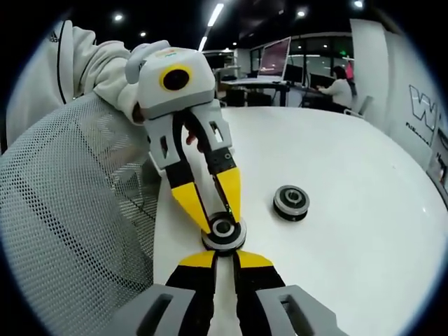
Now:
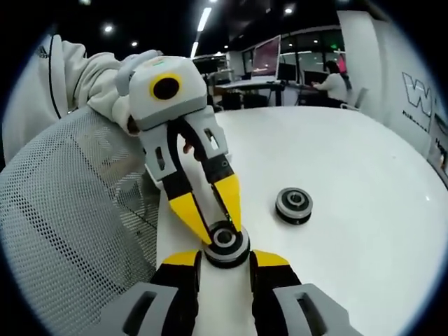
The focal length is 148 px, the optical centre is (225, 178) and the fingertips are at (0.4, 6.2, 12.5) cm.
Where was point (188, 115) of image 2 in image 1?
[195, 107]
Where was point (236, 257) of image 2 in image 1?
[232, 248]
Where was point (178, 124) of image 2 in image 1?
[183, 116]
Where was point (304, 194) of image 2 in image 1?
[302, 193]
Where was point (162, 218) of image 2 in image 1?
[161, 207]
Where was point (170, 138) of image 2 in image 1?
[175, 129]
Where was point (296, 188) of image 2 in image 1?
[294, 186]
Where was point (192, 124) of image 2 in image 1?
[198, 116]
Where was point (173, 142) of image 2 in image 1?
[178, 132]
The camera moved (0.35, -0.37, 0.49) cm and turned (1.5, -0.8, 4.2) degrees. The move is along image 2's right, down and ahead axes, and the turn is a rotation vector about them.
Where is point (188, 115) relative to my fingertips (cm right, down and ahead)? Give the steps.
Same point in image 1: (195, 107)
Lens distortion: small
Corrected for the turn = (195, 107) rotated by (-1.5, 0.8, -4.2) degrees = (193, 114)
Shift in x = 193 - 188 = 5 px, too small to triangulate
Depth ≈ 13.4 cm
Right of the camera ≈ -3.7 cm
Down from the camera ≈ -6.2 cm
From the fingertips = (right, down, depth) - fingertips = (-3.7, -6.2, 13.4) - (0.4, 6.2, 12.5) = (-4.1, -12.4, 0.9) cm
Between the fingers? no
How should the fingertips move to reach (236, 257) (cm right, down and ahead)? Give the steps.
Same point in image 1: (232, 248)
Lens distortion: small
Corrected for the turn = (232, 248) rotated by (-1.5, 0.8, -4.2) degrees = (239, 252)
Shift in y = 252 - 257 = -5 px, too small to triangulate
Depth ≈ 10.9 cm
Right of the camera ≈ 0.8 cm
Down from the camera ≈ 6.5 cm
From the fingertips = (right, down, depth) - fingertips = (0.8, 6.5, 10.9) - (0.4, 6.2, 12.5) = (0.4, 0.3, -1.6) cm
Between the fingers? yes
